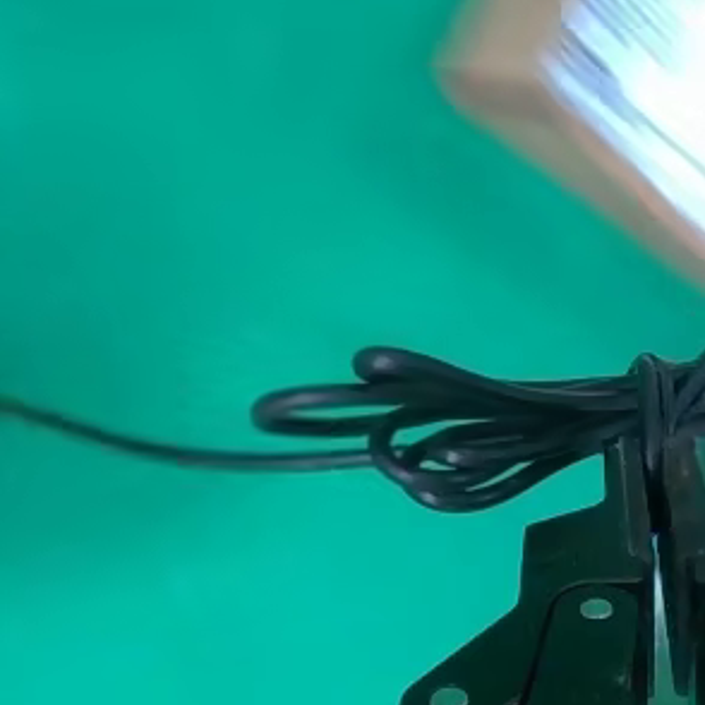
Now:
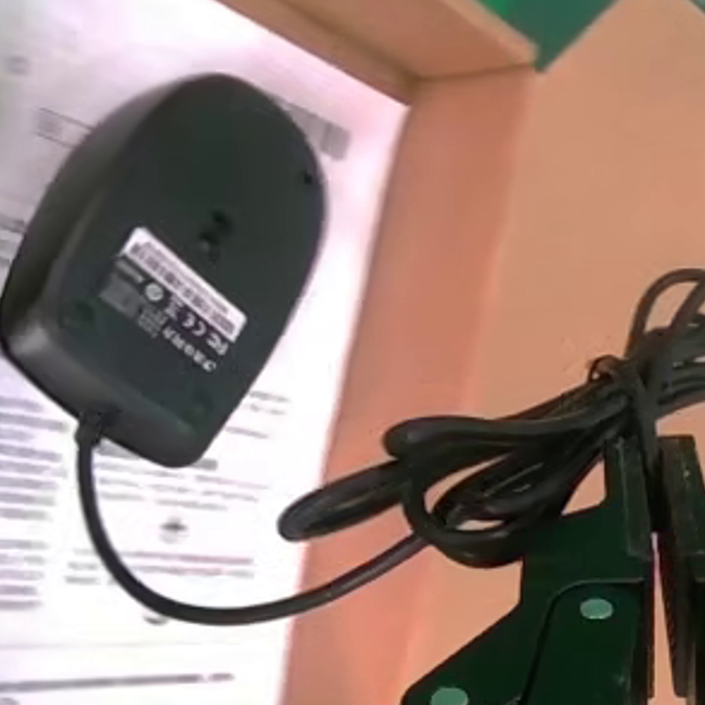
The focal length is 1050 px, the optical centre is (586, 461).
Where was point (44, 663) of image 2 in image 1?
[657, 122]
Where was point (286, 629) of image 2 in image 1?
out of view
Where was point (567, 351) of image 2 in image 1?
out of view
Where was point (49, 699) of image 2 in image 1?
[650, 150]
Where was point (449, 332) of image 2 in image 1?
out of view
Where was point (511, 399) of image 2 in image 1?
out of view
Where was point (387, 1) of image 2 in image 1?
out of view
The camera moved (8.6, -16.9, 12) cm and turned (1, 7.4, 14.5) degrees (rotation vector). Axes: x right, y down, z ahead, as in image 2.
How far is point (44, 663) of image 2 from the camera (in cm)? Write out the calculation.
Same point in image 1: (657, 122)
Lens distortion: small
Without the rotation = (657, 122) rotated by (-1, -7.4, -14.5) degrees = (438, 151)
Disparity in y = 151 - 663 = -512 px
Pixels from centre = 151 - 461 = -310 px
Depth = (focal length · move down - pixels from centre · move ahead) / disparity = (1050 · (-16.9) - (-310) · 12) / (-512) = (-17745 - (-3720)) / (-512) = -14025 / (-512) = 27.4 cm
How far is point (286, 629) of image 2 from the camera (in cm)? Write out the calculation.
Same point in image 1: out of view, so can't triangulate
Depth ≈ 33.5 cm
